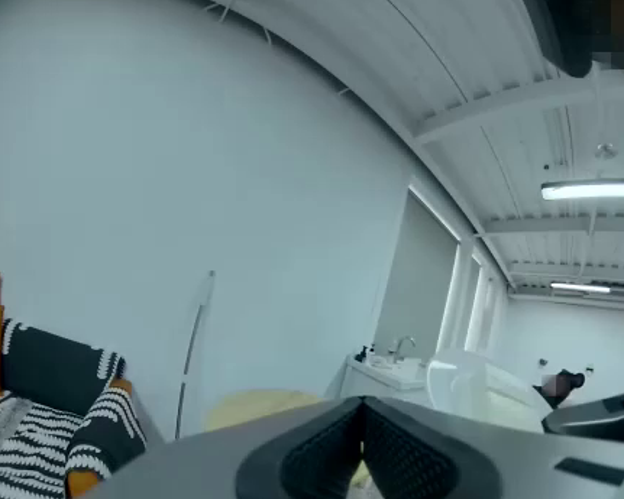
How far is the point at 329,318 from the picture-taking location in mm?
1294

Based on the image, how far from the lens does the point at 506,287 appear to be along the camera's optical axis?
321.9 cm

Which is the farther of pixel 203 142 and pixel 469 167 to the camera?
pixel 469 167

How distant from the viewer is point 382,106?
4.692 feet

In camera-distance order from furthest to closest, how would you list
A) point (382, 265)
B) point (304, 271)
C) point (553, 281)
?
1. point (553, 281)
2. point (382, 265)
3. point (304, 271)

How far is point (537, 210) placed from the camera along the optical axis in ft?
5.681

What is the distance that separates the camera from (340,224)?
139.4 centimetres

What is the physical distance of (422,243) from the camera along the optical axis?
79.54 inches

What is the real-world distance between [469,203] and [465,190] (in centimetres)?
18.6

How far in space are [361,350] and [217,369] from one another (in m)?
0.922

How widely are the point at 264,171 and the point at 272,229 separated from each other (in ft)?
1.024

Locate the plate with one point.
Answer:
[481,386]

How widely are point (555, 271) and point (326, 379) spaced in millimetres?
4185

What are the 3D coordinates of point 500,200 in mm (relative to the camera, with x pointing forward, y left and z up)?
(1937, -2064, 671)

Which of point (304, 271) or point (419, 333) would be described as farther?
point (419, 333)

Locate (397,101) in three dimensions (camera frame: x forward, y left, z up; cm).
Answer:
(151.5, -59.5, 117.9)

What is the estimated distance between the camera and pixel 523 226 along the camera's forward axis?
6.408 feet

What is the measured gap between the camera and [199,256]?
1.006 m
